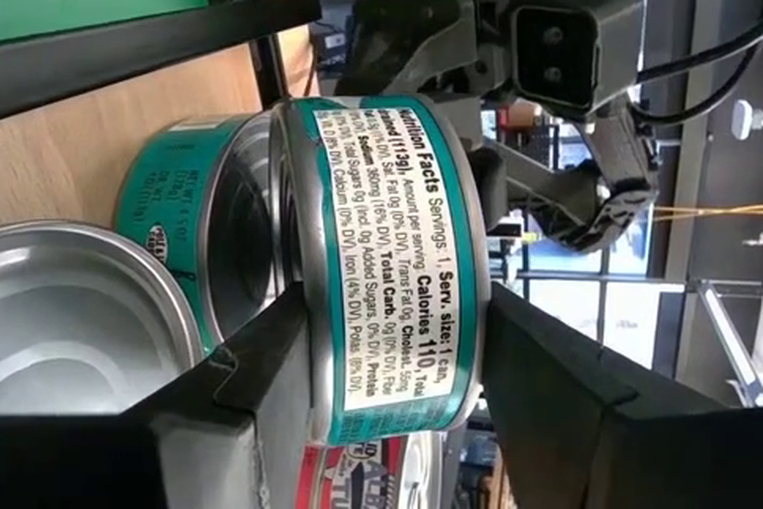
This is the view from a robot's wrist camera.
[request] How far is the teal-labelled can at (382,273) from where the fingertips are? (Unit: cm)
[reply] 2.0 cm.
